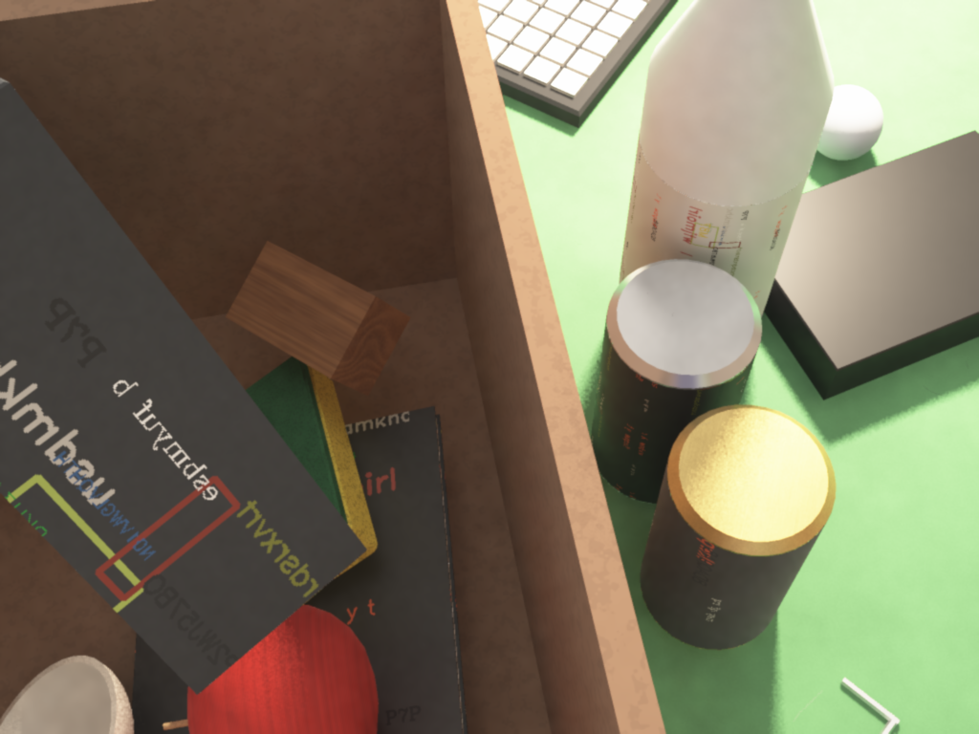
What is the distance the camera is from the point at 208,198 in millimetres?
572

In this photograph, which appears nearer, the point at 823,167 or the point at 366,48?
the point at 366,48

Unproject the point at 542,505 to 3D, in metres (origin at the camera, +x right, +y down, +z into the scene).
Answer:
(0.019, 0.048, 0.418)

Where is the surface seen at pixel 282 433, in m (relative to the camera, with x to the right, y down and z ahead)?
(-0.095, 0.030, 0.547)

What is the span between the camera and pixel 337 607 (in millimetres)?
526

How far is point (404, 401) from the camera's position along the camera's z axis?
24.54 inches

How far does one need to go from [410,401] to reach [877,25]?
0.401 m

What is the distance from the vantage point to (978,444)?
2.000 ft

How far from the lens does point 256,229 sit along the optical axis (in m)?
0.598

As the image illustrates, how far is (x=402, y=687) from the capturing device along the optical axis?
0.500 meters

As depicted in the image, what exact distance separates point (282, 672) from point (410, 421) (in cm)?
16.0

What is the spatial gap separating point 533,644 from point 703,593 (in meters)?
0.095

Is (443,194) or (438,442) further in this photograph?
(443,194)

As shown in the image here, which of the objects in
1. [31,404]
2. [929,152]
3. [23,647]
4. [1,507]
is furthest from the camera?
[929,152]

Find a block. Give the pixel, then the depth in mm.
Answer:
(318, 318), 534 mm

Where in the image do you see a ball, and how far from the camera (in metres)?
(851, 123), 0.675 metres

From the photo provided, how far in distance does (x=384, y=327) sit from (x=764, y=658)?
233mm

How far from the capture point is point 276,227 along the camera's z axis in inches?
23.61

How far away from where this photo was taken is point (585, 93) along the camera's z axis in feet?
2.363
